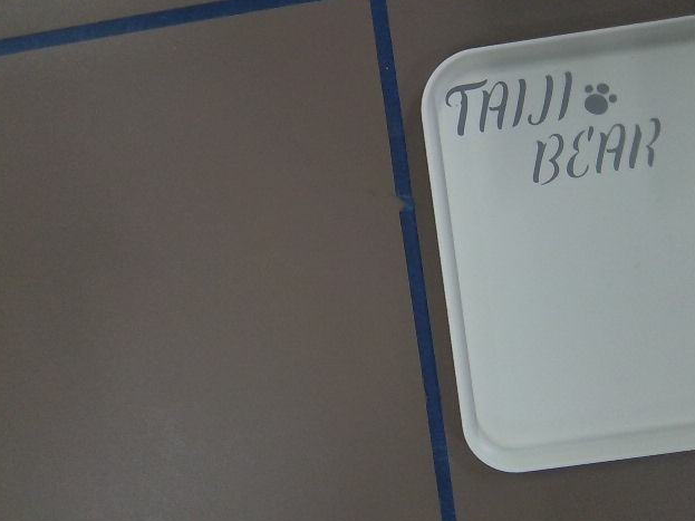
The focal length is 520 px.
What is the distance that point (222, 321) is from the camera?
1.128ft

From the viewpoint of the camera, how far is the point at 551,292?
1.094ft

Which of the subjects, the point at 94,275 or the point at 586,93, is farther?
the point at 94,275

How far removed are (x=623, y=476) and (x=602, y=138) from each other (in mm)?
223

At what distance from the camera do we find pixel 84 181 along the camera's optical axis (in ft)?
1.107

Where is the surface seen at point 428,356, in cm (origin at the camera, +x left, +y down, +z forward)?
(-5.4, 6.3, 34.2)

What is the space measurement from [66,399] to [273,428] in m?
0.143

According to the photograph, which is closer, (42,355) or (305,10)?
(305,10)

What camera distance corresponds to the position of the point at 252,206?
336mm

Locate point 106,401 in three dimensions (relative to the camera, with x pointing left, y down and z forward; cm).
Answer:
(16.3, 9.5, 35.1)

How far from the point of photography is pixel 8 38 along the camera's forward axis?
33.0 centimetres

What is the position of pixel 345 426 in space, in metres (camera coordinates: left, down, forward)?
(0.002, 0.112, 0.348)

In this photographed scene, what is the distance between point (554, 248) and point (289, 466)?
0.227 m

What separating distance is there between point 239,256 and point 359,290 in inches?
3.23

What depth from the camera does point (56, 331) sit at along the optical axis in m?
0.348

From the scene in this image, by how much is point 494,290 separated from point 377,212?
0.091 m

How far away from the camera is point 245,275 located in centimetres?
34.0

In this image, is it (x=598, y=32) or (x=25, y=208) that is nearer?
(x=598, y=32)

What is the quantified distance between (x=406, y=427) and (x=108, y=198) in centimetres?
24.8

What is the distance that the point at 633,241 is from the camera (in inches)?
12.95

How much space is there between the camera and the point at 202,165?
334 mm
